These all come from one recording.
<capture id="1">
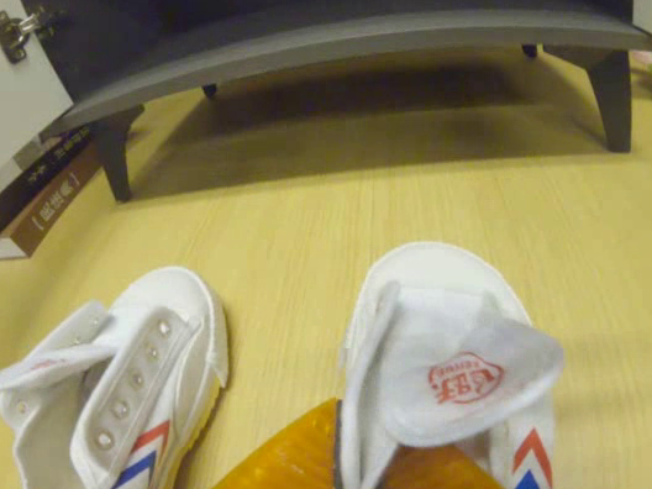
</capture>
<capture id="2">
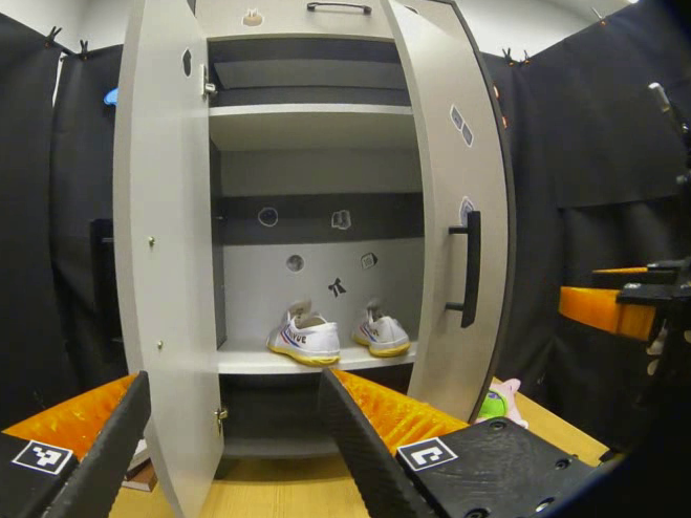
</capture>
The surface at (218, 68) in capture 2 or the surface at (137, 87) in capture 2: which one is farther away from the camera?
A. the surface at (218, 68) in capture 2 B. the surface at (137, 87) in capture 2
A
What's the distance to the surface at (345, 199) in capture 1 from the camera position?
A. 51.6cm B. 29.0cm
B
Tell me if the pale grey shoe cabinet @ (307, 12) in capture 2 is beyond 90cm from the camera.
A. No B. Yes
A
